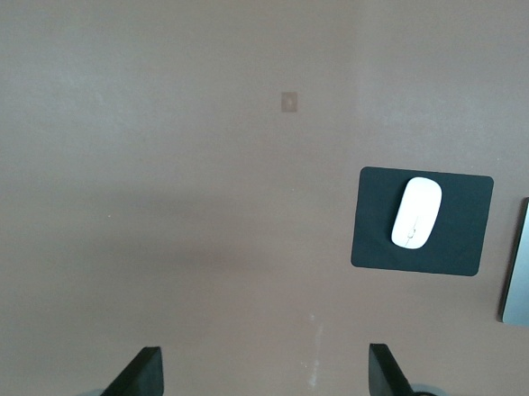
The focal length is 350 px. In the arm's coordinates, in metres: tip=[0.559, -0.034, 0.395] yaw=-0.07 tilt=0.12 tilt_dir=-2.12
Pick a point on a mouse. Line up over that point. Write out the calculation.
Mouse: at (419, 206)
Going straight down, the gripper lands at: (296, 210)
Error right in the picture ≈ 0.188 m
Error up in the picture ≈ 0.006 m
Picture right, in the arm's axes = (cos(yaw), sin(yaw)) = (cos(-0.07), sin(-0.07)) = (0.998, -0.070)
Picture up, in the arm's axes = (-sin(yaw), cos(yaw)) = (0.070, 0.998)
Move = error right × picture right + error up × picture up = 0.188 × (0.998, -0.070) + 0.006 × (0.070, 0.998) = (0.188, -0.007) m
Target = tip + move = (0.559, -0.034) + (0.188, -0.007) = (0.747, -0.041) m
Length of the move = √(0.188² + (-0.007)²) = 0.188 m
Lined up before the move (within 0.02 m)? 0.188 ≥ 0.02, so no
